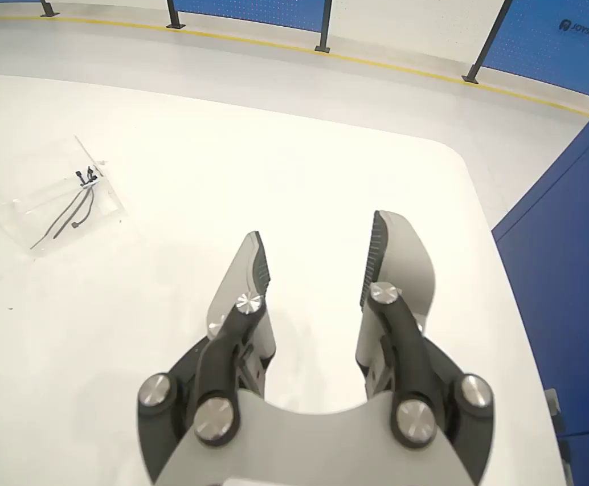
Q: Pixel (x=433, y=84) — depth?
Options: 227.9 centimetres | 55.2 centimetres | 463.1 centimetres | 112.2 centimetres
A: 227.9 centimetres
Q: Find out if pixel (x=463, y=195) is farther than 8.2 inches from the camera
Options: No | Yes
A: Yes
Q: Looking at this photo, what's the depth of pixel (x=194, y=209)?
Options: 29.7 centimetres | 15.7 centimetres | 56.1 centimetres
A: 29.7 centimetres
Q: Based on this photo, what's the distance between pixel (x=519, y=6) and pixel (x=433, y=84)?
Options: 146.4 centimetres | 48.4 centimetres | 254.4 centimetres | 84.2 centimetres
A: 84.2 centimetres
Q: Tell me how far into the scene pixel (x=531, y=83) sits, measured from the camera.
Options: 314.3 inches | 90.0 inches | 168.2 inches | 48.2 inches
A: 90.0 inches
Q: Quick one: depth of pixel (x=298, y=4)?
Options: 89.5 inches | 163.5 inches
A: 89.5 inches
